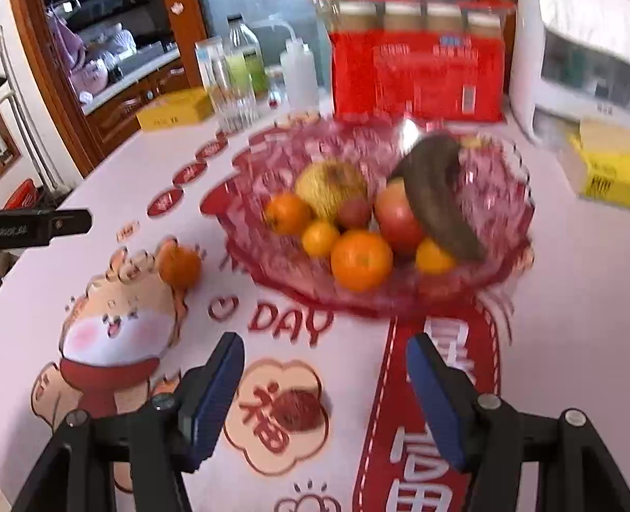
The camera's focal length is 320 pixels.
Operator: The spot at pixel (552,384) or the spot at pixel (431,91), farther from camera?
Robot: the spot at pixel (431,91)
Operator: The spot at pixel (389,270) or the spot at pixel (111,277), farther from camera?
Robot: the spot at pixel (111,277)
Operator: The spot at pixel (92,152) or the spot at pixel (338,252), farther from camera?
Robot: the spot at pixel (92,152)
